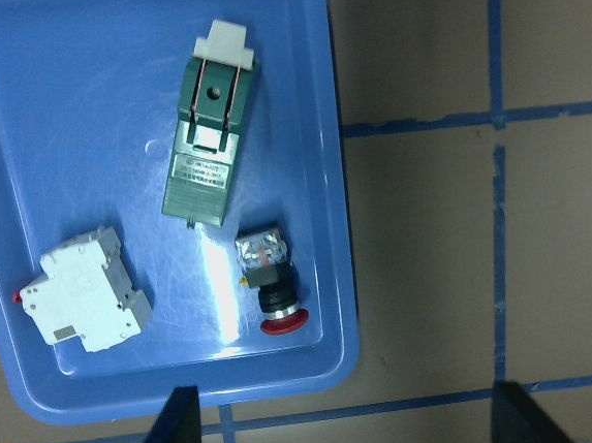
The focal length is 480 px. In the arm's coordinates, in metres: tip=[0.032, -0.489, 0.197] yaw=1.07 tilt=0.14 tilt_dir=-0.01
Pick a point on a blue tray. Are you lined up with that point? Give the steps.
Blue tray: at (80, 56)
Going straight down, the gripper lands at: (301, 235)
Gap right in the image ≈ -0.148 m
Gap up in the image ≈ 0.130 m
Image right, in the arm's axes = (cos(yaw), sin(yaw)) = (cos(1.07), sin(1.07)) = (0.480, 0.877)
Image up, in the arm's axes = (-sin(yaw), cos(yaw)) = (-0.877, 0.480)
Move = gap right × image right + gap up × image up = -0.148 × (0.480, 0.877) + 0.130 × (-0.877, 0.480) = (-0.185, -0.067) m
Target = tip + move = (0.032, -0.489) + (-0.185, -0.067) = (-0.153, -0.556) m
Length of the move = √((-0.185)² + (-0.067)²) = 0.197 m
Lined up (within 0.02 m)? 0.197 ≥ 0.02, so no
